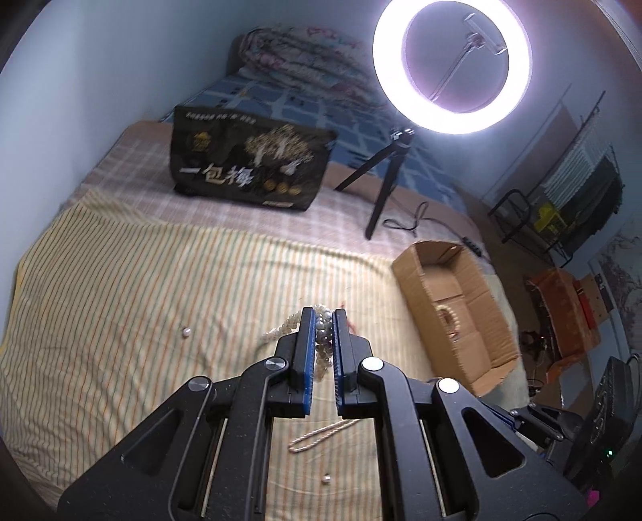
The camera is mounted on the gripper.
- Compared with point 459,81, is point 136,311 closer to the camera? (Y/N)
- Y
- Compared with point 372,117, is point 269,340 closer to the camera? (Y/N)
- Y
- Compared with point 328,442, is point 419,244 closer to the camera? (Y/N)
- N
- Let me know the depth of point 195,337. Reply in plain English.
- Around 0.233 meters.
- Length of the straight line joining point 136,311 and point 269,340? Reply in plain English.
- Best guess: 0.161 meters.
